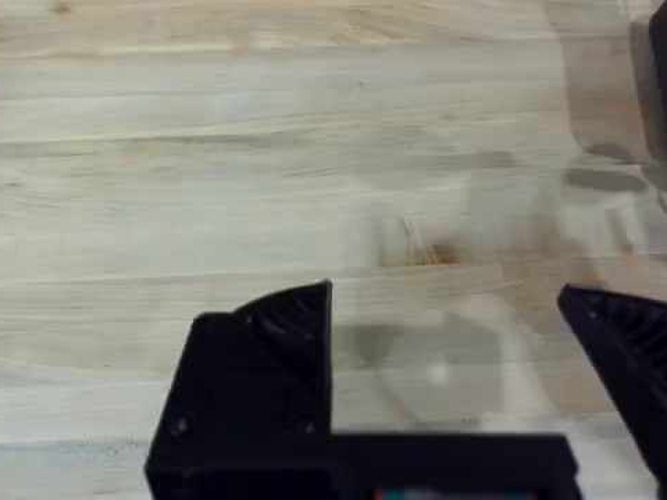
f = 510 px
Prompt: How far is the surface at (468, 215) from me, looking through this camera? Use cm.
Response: I'd say 48.0 centimeters.

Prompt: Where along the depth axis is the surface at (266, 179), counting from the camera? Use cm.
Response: Looks like 48.7 centimeters.

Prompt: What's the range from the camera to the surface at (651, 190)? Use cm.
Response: Close to 48.6 centimeters.

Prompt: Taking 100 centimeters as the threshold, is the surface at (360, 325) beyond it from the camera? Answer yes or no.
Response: No.

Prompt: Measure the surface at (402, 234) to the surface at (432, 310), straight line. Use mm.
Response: Just about 76 millimeters.

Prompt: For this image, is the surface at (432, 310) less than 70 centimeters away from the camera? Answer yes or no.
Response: Yes.

